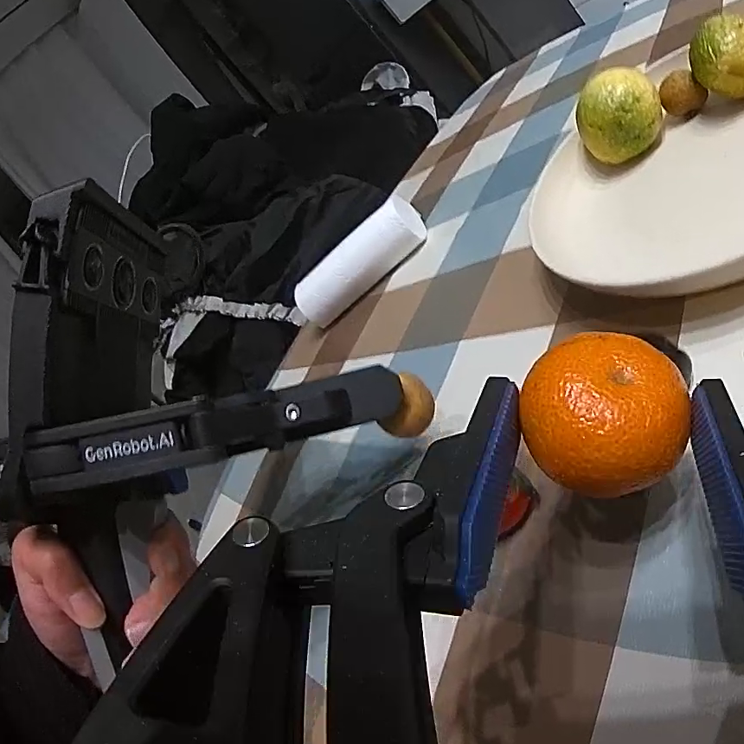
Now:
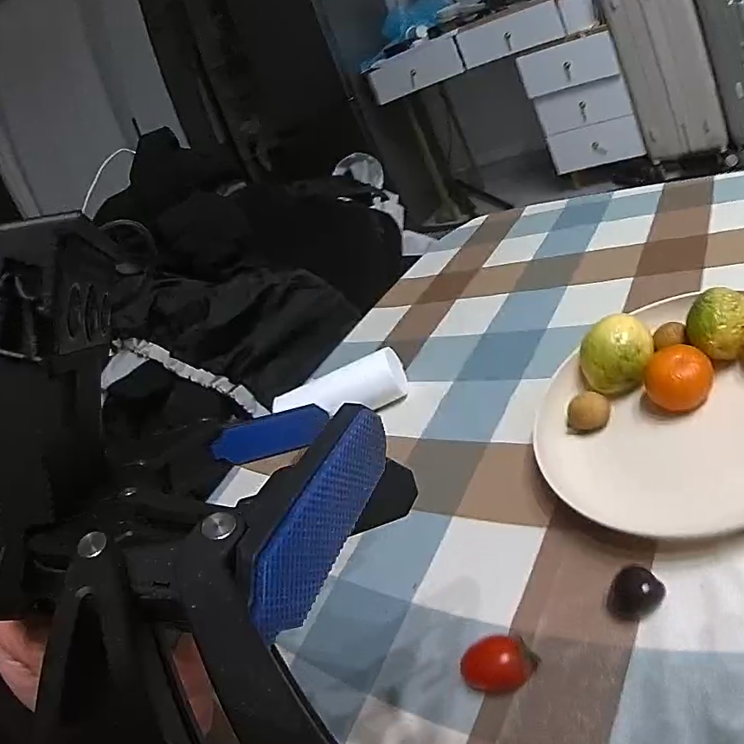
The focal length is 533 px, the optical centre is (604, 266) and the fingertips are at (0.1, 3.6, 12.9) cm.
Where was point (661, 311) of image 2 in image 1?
[667, 65]
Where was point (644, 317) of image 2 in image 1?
[649, 74]
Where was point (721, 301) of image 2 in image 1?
[722, 22]
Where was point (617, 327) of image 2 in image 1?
[608, 79]
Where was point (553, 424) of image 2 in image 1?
[552, 206]
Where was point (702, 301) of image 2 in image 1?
[702, 30]
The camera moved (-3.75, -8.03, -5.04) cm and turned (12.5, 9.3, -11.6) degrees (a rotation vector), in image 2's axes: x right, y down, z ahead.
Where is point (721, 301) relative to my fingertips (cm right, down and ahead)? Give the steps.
Same point in image 1: (722, 22)
Lens distortion: too large to triangulate
Estimated depth ≈ 33.2 cm
Right of the camera = (x - centre x) × depth / focal length = (721 - 604) × 33.2 / 533 = 7.3 cm
Down from the camera = (y - centre y) × depth / focal length = (301 - 266) × 33.2 / 533 = 2.2 cm
From the fingertips = (right, down, depth) - fingertips = (7.3, 2.2, 33.2) - (0.1, 3.6, 12.9) = (7.2, -1.4, 20.3) cm
Would the fingertips close on that exact spot? no
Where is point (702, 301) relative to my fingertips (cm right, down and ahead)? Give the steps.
Same point in image 1: (702, 30)
Lens distortion: too large to triangulate
Estimated depth ≈ 33.8 cm
Right of the camera = (x - centre x) × depth / focal length = (702 - 604) × 33.8 / 533 = 6.2 cm
Down from the camera = (y - centre y) × depth / focal length = (301 - 266) × 33.8 / 533 = 2.2 cm
From the fingertips = (right, down, depth) - fingertips = (6.2, 2.2, 33.8) - (0.1, 3.6, 12.9) = (6.1, -1.4, 20.9) cm
Would the fingertips close on that exact spot? no
